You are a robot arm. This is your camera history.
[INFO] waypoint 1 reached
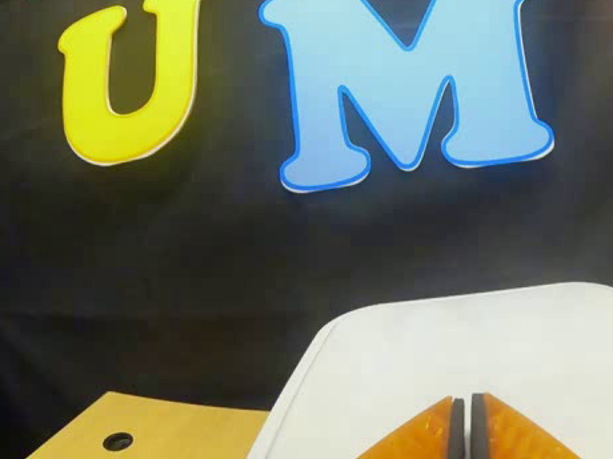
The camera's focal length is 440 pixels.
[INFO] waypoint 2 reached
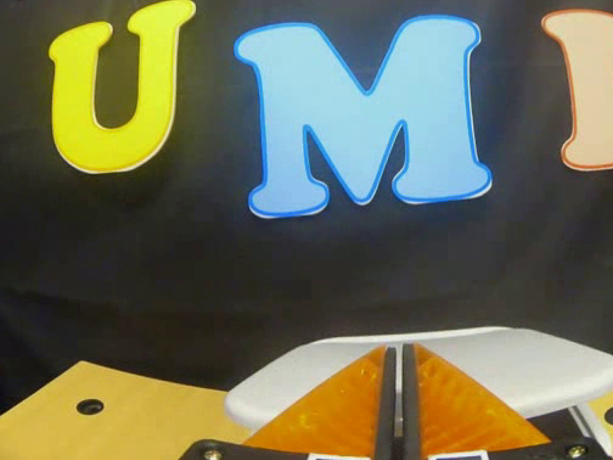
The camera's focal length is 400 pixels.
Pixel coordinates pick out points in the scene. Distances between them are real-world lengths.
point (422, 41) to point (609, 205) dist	0.415 metres
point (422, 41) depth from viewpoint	0.454 metres
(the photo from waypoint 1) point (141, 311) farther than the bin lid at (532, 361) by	0.460 metres
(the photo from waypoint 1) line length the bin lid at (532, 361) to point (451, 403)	0.064 metres
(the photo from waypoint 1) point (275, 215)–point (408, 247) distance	0.174 metres
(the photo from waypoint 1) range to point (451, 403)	0.137 metres
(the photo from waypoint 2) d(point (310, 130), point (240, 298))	0.298 metres
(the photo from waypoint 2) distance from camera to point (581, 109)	0.442 metres
